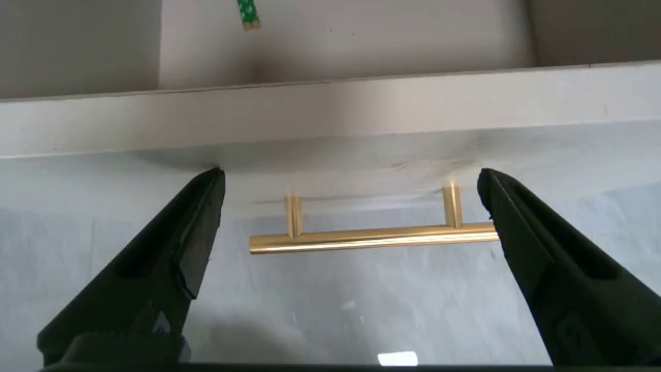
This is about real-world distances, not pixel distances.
How much distance lies between the spot at pixel 389,317 and the spot at pixel 364,330, point to point? 2.4 centimeters
Determine whether the spot at pixel 364,330 is located at a distance greater than 17 centimeters from the camera. yes
How much is the distance from the spot at pixel 341,344 to the spot at pixel 454,299? 10.2 centimeters
What's the distance to the spot at pixel 309,328 from the camera position? 28.1 centimeters
